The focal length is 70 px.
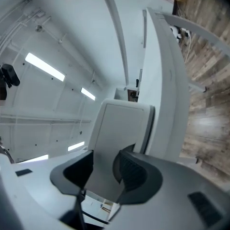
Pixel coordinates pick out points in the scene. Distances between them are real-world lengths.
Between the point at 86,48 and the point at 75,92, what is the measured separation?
188.7 cm

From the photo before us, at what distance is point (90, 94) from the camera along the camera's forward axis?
10.689 feet

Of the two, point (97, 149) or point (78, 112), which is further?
point (78, 112)

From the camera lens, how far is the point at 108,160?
10.6cm

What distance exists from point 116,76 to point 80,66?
187.0cm

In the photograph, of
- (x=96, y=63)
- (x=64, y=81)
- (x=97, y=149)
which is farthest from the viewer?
(x=96, y=63)

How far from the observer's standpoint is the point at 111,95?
184.27 inches

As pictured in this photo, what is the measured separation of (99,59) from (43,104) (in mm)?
2722

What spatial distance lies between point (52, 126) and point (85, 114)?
2.101m

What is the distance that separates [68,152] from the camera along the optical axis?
344.4 centimetres

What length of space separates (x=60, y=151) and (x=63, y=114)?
1.992 m

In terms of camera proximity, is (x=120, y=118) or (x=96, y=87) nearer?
(x=120, y=118)

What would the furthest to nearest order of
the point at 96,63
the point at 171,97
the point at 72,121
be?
the point at 72,121
the point at 96,63
the point at 171,97

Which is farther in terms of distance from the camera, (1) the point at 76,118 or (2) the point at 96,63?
(1) the point at 76,118

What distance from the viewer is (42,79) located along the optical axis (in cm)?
149.2

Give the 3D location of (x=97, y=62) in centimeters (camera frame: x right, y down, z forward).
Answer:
(-72.9, -231.2, 272.3)

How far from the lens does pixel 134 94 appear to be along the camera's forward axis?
4.706 m

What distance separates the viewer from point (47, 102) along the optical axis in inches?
73.65

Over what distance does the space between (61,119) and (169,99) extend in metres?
3.337

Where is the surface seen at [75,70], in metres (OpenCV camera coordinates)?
(-1.638, -1.874, 2.502)

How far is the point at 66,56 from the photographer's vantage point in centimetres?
190.1

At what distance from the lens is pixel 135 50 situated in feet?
6.439

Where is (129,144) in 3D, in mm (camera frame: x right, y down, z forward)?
(24, 47, 112)
